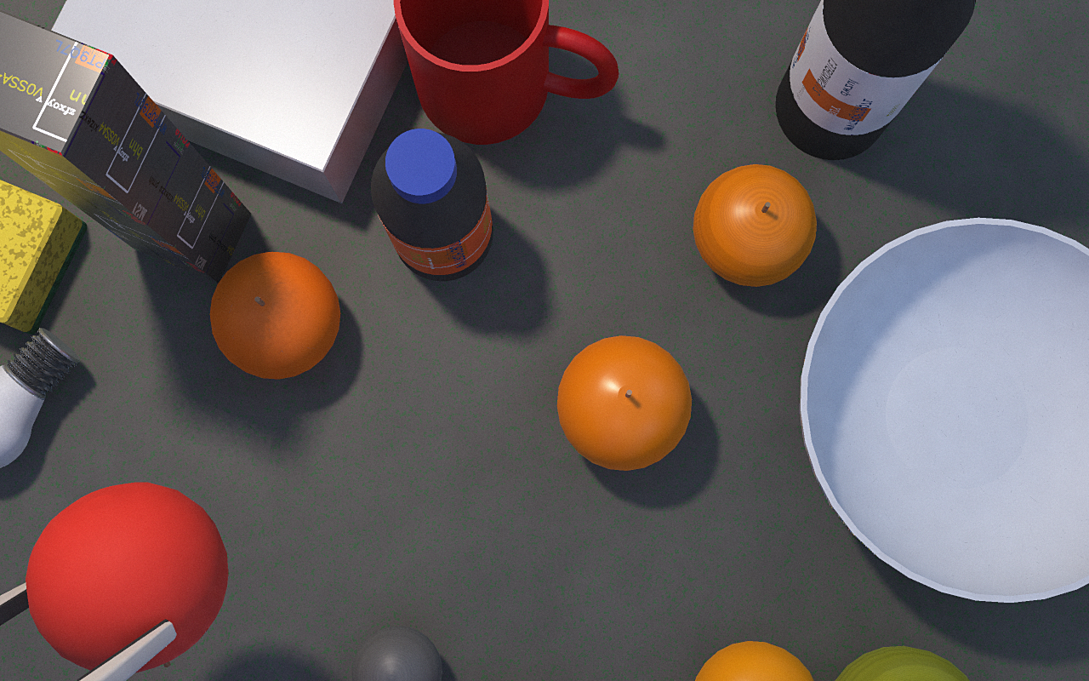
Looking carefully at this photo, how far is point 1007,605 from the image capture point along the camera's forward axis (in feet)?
2.011

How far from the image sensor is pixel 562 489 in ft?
2.046

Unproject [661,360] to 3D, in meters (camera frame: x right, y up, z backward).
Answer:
(0.055, -0.009, -0.582)

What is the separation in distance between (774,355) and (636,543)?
0.120 metres

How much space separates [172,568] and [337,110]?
249 mm

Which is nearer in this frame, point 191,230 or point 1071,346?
point 191,230

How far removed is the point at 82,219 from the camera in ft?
2.127

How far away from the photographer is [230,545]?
61.9cm

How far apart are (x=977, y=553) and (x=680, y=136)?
10.22 inches

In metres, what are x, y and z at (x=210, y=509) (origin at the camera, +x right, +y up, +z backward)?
(-0.169, -0.085, -0.622)

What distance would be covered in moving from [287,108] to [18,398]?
0.631 ft

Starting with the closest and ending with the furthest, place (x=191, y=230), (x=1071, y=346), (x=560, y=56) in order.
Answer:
(x=191, y=230), (x=1071, y=346), (x=560, y=56)

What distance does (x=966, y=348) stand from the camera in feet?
2.071

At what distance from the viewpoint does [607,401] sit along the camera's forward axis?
57.1 centimetres

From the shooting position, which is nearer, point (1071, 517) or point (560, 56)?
point (1071, 517)

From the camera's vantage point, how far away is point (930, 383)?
2.061 ft

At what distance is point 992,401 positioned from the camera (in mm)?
626

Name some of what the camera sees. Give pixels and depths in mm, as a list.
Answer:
- bottle [433, 204]: 544 mm
- bowl [960, 408]: 626 mm
